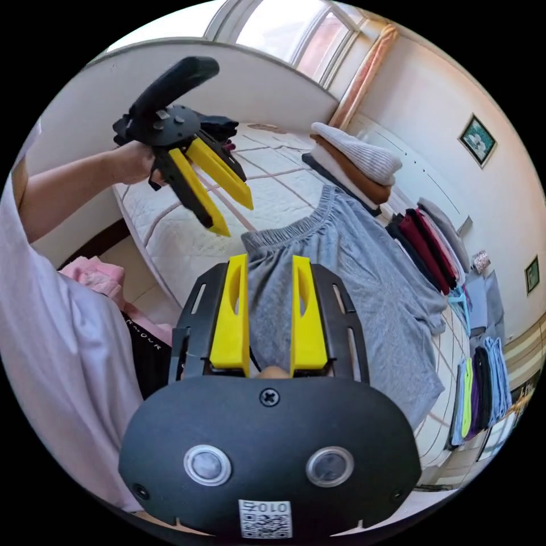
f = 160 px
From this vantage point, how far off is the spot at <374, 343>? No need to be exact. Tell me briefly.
About 22 cm from the camera.
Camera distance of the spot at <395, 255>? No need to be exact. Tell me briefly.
Around 36 cm.
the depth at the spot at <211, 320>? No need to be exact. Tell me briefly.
It's about 7 cm away.
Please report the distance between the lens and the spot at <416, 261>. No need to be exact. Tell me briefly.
About 42 cm from the camera.
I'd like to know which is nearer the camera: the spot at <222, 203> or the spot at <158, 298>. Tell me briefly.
It's the spot at <222, 203>.
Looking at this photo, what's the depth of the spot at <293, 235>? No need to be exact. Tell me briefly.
Roughly 27 cm.
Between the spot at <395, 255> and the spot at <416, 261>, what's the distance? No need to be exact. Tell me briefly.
~17 cm
